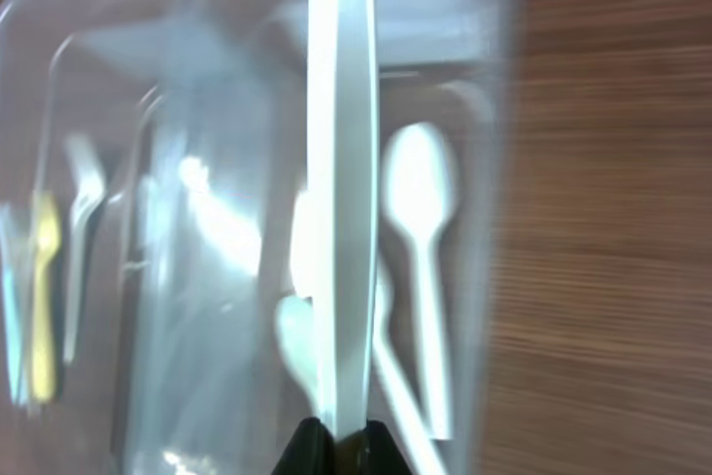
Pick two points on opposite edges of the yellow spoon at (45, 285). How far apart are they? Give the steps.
Physical span: about 16.1 cm
Endpoints: (42, 403), (48, 193)
Span in the image = sqrt((48 - 42)^2 + (403 - 193)^2) = 210 px
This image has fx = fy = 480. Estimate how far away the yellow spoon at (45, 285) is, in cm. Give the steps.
Distance from the camera = focal length * physical span / span in the image = 480 * 16.1 / 210 = 36.8 cm
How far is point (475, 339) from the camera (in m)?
0.251
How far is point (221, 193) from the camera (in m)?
0.313
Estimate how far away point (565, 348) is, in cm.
23.5
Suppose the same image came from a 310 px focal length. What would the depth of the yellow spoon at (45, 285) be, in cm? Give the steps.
Distance from the camera = focal length * physical span / span in the image = 310 * 16.1 / 210 = 23.8 cm
